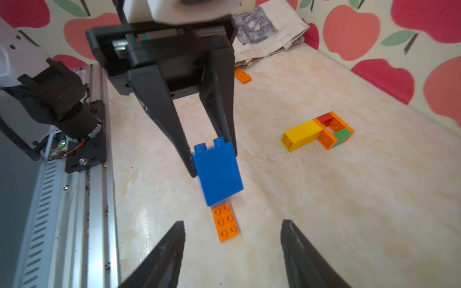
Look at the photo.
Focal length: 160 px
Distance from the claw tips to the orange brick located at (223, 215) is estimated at 19.0 cm.
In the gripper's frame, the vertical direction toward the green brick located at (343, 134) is down.
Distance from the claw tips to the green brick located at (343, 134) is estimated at 34.5 cm.
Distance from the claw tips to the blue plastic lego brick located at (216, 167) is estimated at 4.2 cm.
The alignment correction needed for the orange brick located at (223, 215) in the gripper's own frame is 1.6 cm left and 14.1 cm down.
